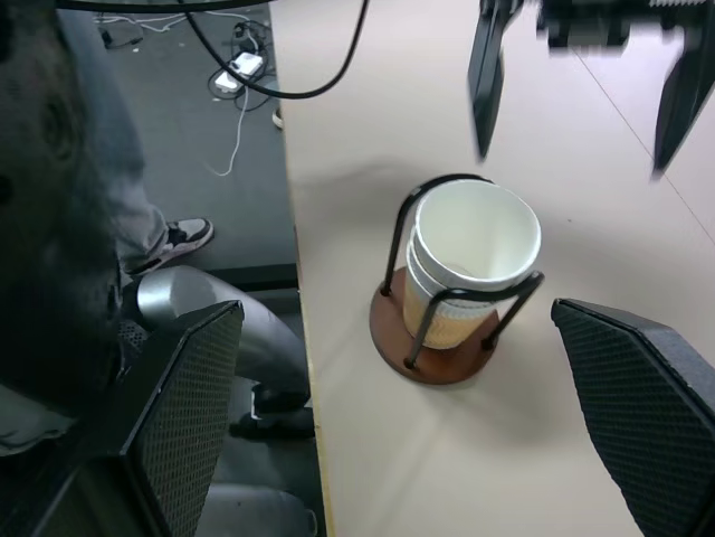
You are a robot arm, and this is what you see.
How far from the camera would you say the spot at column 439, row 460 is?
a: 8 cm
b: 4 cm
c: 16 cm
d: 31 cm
d

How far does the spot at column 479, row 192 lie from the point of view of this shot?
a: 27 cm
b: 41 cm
a

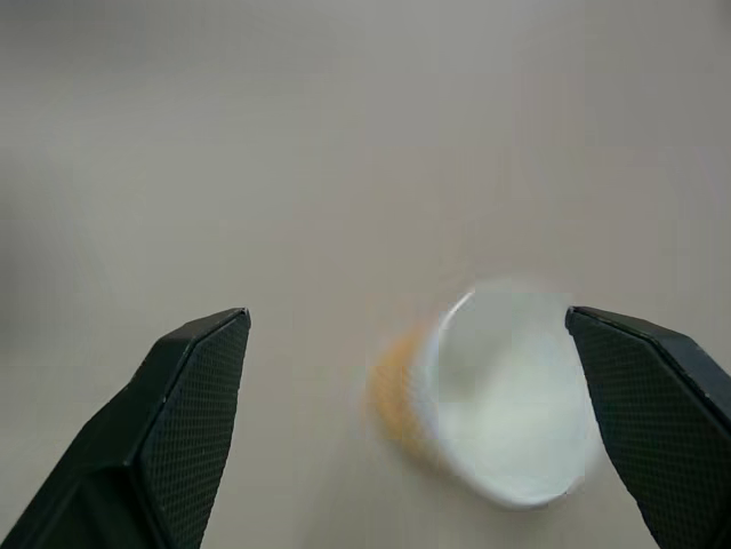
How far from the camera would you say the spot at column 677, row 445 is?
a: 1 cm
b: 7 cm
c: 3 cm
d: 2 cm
b

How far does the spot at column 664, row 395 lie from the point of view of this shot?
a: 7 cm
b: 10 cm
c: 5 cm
a

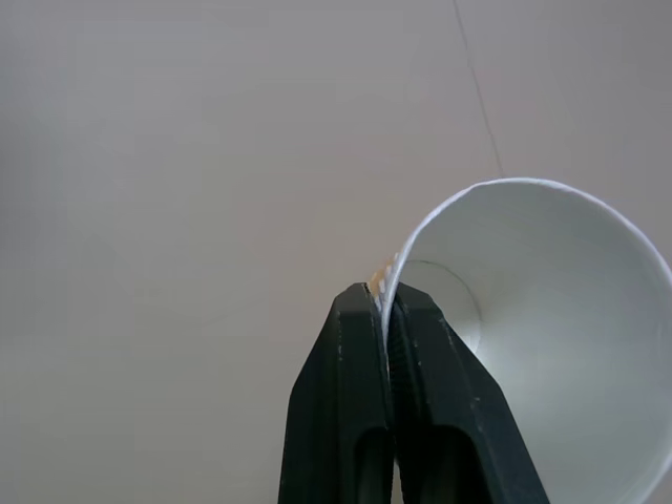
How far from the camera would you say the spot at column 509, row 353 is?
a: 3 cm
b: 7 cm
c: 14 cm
c

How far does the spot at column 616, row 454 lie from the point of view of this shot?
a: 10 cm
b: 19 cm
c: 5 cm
a

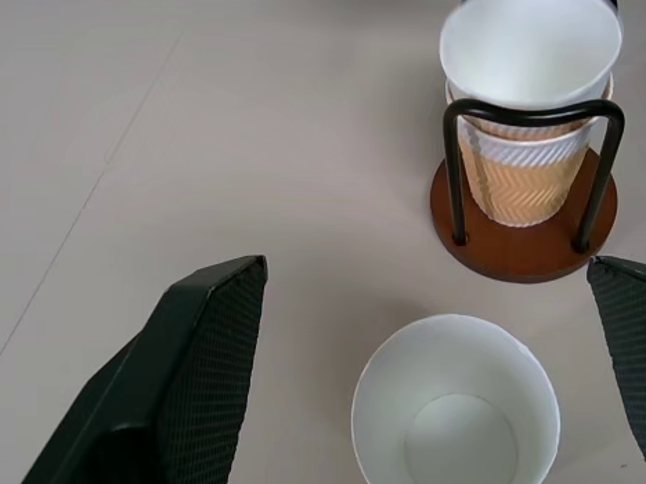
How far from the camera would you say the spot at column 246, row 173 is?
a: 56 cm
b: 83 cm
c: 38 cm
c

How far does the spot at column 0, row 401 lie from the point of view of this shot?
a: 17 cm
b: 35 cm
b

